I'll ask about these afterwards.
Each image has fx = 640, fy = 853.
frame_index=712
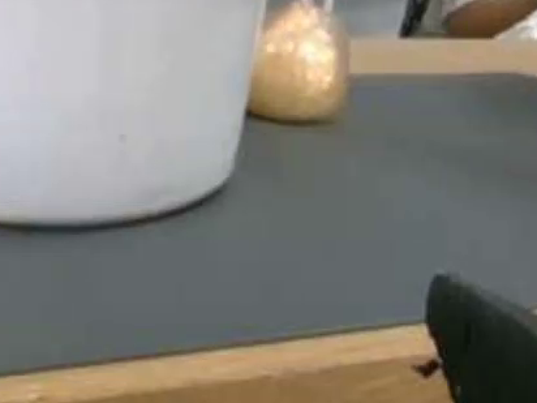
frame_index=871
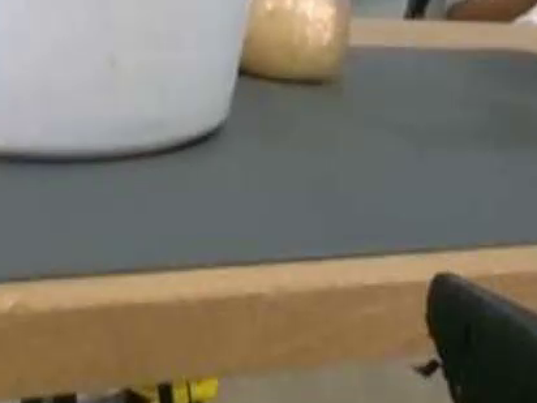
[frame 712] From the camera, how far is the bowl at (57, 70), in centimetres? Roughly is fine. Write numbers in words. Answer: Twenty-five centimetres
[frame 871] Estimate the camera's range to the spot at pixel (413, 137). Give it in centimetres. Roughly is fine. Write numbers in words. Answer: Thirty-nine centimetres
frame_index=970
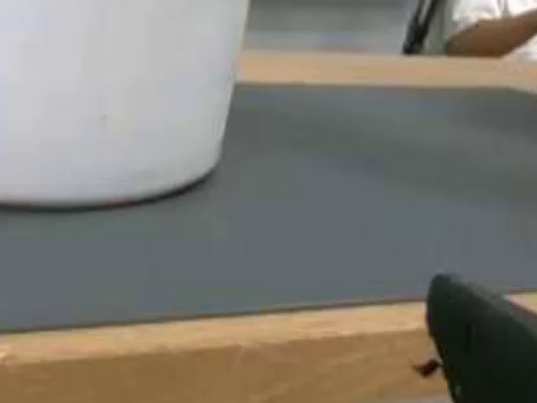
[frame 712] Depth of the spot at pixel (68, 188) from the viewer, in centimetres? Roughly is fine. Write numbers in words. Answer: Twenty-seven centimetres
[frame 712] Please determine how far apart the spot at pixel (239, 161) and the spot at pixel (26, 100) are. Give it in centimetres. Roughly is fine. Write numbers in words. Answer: Sixteen centimetres
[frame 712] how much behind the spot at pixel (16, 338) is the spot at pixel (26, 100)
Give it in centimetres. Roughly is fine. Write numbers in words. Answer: Four centimetres
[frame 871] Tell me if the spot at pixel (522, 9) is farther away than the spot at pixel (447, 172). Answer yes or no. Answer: Yes
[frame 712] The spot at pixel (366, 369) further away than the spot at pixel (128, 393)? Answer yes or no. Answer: Yes
